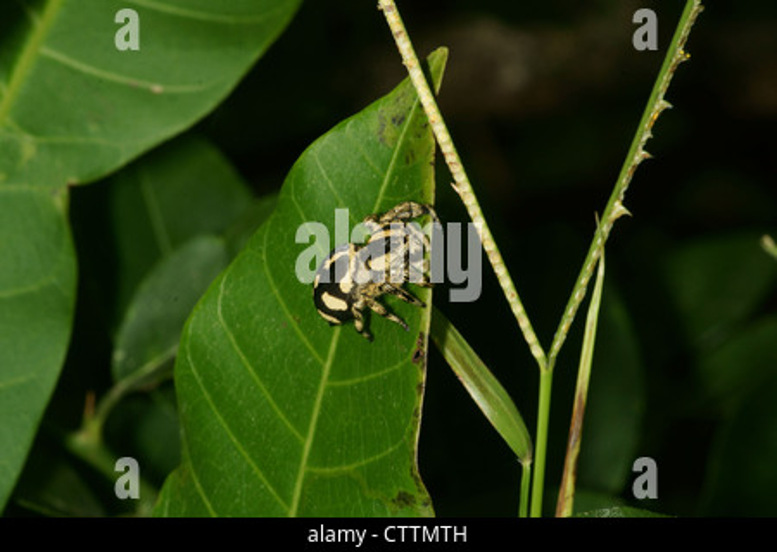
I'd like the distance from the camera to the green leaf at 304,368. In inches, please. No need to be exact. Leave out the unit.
4
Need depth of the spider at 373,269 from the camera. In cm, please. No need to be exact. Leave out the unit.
10
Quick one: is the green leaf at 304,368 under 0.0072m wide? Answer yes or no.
no
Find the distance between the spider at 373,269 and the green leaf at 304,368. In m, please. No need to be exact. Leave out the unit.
0.01
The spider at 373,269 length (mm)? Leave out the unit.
11
